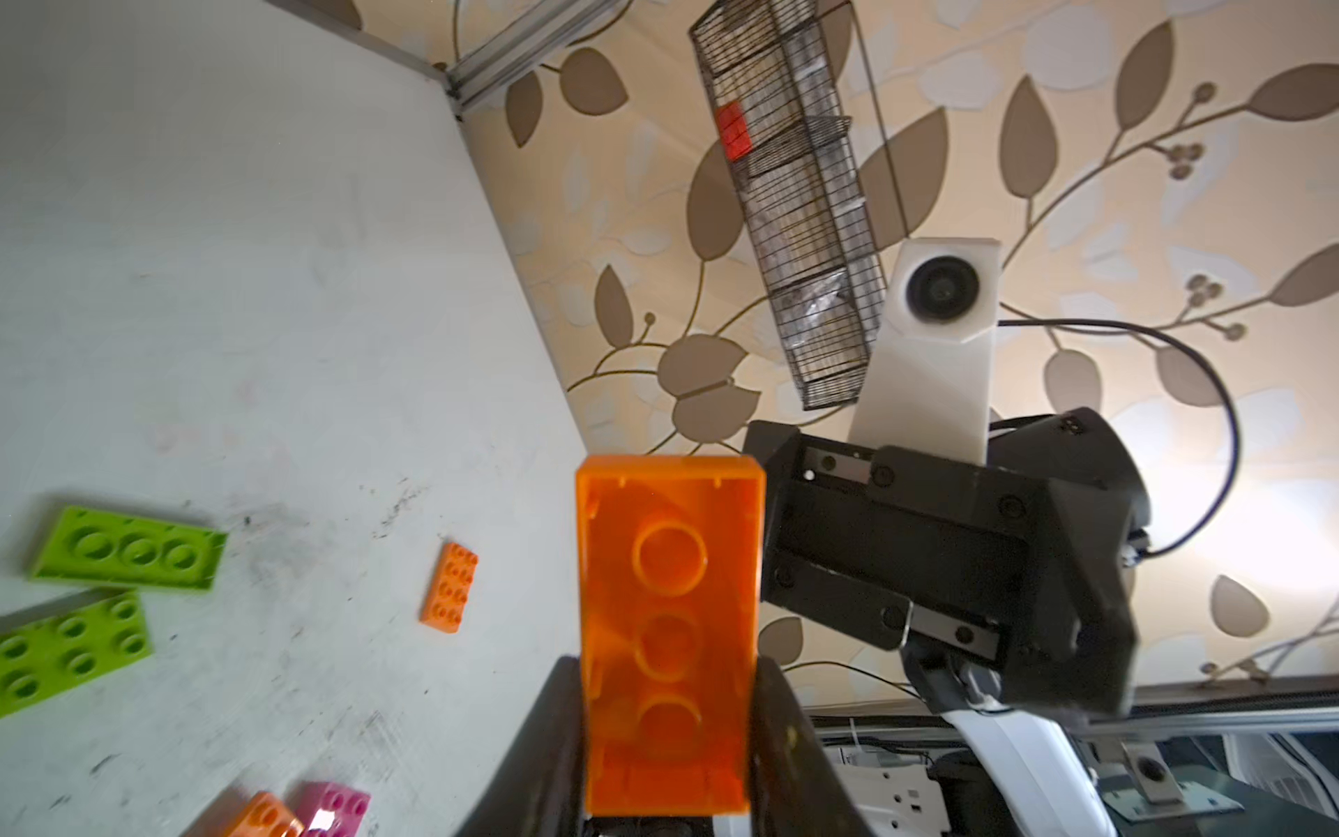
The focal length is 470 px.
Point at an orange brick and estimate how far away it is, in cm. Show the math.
Pixel: (667, 513)
Edges: (581, 636), (754, 636)
Size in pixels = 754 − 581 = 173 px
Actual size ≈ 3.1 cm
Depth = focal length × actual size / size in pixels = 470 × 3.1 / 173 = 8.4 cm
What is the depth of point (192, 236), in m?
0.297
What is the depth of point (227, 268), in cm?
30.9
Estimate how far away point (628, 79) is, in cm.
58.6
